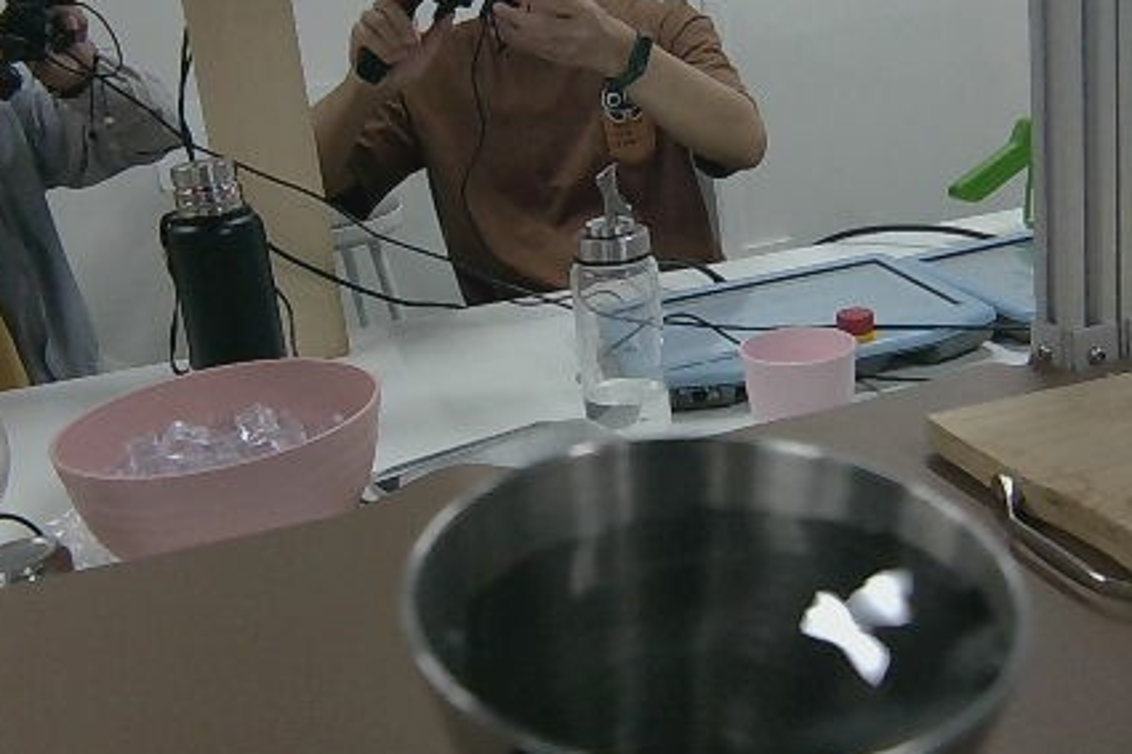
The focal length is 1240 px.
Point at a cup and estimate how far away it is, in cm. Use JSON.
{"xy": [800, 371], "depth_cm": 77.4}
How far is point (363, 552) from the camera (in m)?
0.535
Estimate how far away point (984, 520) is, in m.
0.499
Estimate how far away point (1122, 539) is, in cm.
44.9
